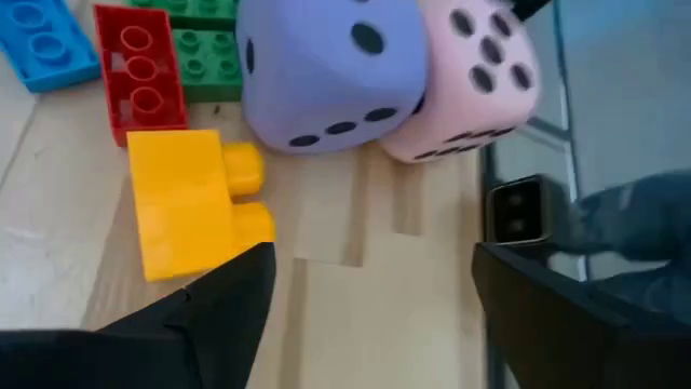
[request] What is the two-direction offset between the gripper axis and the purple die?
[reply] 1.6 cm left and 6.2 cm up
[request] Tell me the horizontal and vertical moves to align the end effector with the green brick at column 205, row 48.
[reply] 8.6 cm left and 6.7 cm up
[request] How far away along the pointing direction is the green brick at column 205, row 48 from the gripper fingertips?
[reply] 10.4 cm
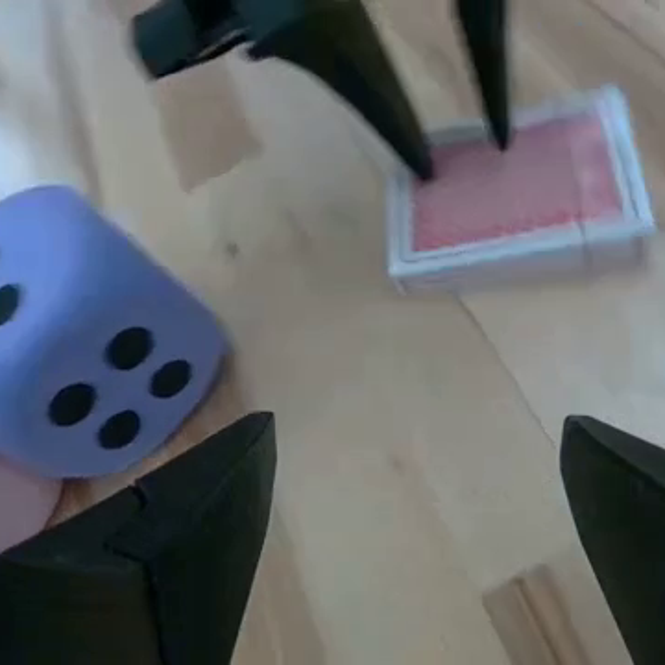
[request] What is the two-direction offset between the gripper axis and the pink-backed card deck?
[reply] 5.3 cm right and 2.1 cm up
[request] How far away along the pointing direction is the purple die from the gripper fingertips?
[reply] 7.7 cm
